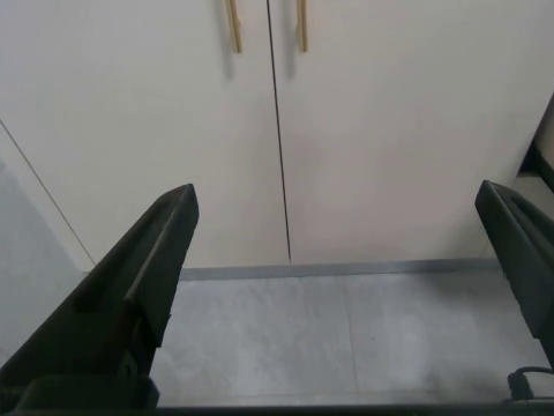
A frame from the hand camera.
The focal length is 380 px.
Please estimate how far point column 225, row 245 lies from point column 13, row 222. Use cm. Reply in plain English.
The vector from point column 225, row 245 to point column 13, row 222 has a length of 35.5 cm.
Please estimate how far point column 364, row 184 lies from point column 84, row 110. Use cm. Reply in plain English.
The vector from point column 364, row 184 to point column 84, row 110 has a length of 45.1 cm.
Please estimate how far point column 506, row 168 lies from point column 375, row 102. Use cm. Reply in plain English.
The vector from point column 506, row 168 to point column 375, row 102 has a length of 28.5 cm.
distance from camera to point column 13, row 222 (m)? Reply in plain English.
Point column 13, row 222 sits 0.649 m from the camera.
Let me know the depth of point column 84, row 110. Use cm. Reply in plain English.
The camera sees point column 84, row 110 at a depth of 56.5 cm.
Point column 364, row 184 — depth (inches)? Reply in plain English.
The distance from the camera to point column 364, row 184 is 26.0 in.
